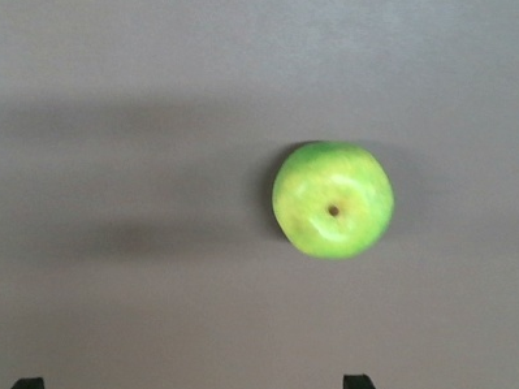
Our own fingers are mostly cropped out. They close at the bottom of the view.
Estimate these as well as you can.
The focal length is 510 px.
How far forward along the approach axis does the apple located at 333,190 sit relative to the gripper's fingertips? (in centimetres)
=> 16.5 centimetres.
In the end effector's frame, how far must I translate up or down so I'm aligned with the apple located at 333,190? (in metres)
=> Up by 0.049 metres.
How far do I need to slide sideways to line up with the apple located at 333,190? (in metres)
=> Right by 0.080 metres.
